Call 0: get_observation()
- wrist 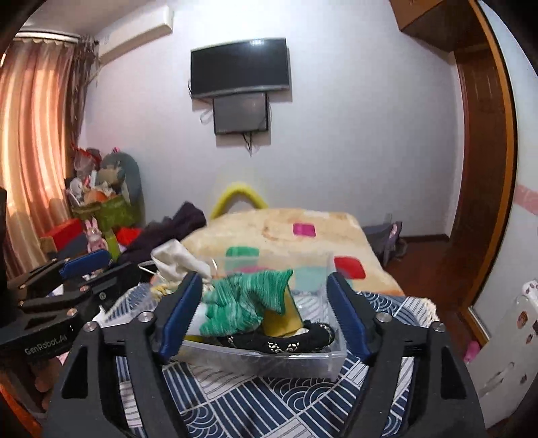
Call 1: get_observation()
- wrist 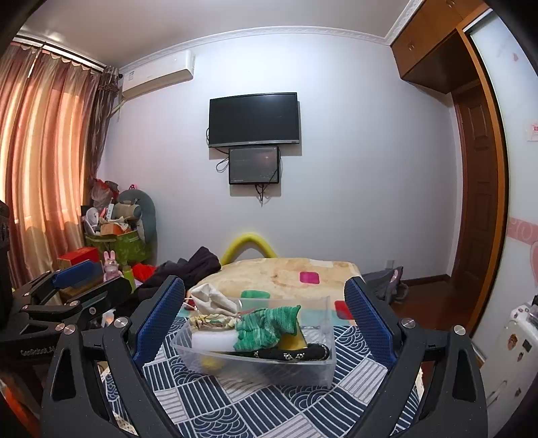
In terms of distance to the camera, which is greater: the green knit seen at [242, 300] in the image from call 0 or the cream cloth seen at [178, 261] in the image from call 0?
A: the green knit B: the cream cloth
B
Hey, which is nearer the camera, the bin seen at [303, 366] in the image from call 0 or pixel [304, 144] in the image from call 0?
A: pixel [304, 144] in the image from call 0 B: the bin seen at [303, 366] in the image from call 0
B
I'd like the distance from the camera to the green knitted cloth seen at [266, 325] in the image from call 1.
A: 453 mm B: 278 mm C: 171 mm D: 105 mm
B
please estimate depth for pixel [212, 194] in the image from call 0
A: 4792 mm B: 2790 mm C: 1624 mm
C
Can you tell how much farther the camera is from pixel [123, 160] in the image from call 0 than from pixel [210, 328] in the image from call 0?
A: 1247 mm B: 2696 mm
A
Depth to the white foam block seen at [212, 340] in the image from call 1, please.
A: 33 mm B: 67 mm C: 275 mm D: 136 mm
C
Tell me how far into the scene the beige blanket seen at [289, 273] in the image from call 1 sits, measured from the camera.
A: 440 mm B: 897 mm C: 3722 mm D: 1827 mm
B
